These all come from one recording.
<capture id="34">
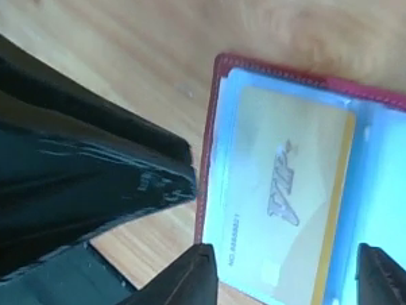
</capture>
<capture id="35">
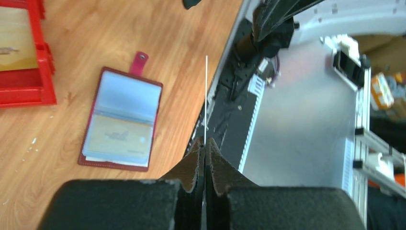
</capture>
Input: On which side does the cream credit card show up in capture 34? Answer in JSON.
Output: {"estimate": "right"}
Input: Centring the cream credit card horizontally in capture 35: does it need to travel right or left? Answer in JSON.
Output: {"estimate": "right"}
